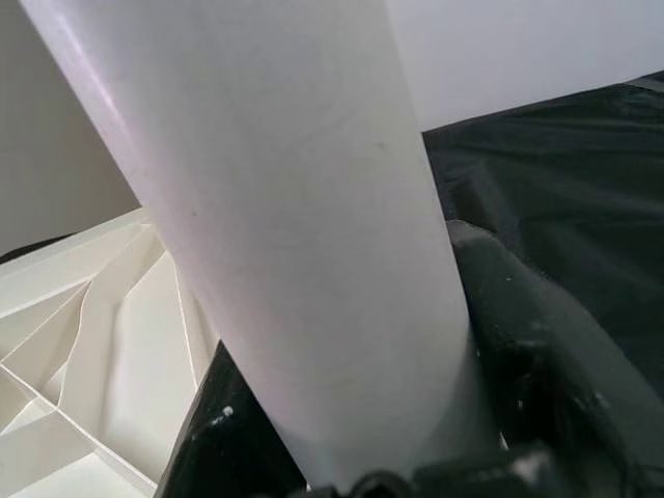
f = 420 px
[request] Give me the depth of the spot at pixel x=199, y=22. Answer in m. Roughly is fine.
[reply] Approx. 0.06 m.
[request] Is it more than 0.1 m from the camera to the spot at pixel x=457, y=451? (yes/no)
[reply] No.
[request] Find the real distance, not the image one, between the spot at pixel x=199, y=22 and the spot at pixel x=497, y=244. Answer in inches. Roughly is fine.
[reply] Approx. 2 in.
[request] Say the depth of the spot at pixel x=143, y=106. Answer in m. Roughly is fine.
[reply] Approx. 0.06 m.
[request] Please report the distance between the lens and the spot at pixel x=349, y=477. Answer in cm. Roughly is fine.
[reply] Approx. 6 cm.
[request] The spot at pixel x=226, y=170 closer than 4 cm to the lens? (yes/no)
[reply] No.
